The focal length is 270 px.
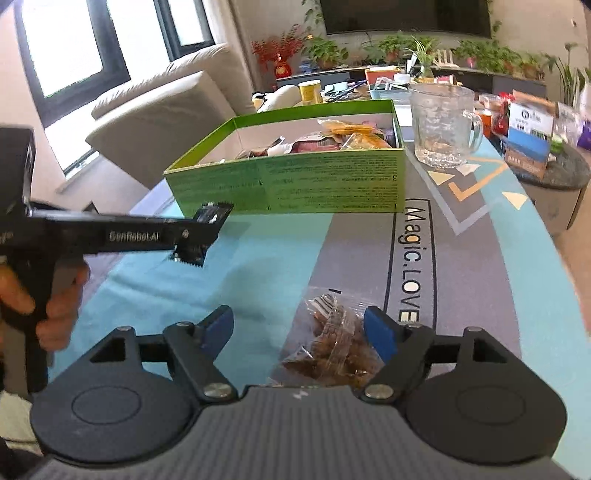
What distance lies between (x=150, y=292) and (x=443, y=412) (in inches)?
10.71

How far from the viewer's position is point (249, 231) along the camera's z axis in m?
0.287

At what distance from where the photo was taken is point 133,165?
0.864 meters

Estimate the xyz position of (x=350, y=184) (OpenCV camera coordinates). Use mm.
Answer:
(49, -58, 252)

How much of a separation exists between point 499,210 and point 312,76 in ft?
7.790

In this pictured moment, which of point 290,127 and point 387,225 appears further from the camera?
point 290,127

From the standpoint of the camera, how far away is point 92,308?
0.802 ft

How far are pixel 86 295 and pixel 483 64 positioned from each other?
2842 millimetres

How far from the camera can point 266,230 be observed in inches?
11.13

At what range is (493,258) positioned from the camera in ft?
0.624

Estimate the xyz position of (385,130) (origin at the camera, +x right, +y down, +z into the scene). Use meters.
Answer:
(0.128, -0.171, 0.368)

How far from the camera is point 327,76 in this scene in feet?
6.765

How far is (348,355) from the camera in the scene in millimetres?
129

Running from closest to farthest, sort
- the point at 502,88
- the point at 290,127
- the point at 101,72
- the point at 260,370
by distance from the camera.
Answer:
the point at 260,370 < the point at 290,127 < the point at 101,72 < the point at 502,88

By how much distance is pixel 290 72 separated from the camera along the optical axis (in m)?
2.206

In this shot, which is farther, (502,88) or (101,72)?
(502,88)

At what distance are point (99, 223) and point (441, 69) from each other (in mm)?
2570

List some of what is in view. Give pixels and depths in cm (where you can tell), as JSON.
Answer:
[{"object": "counter", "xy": [259, 266], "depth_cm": 24.4}, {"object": "glass mug", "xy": [441, 126]}]
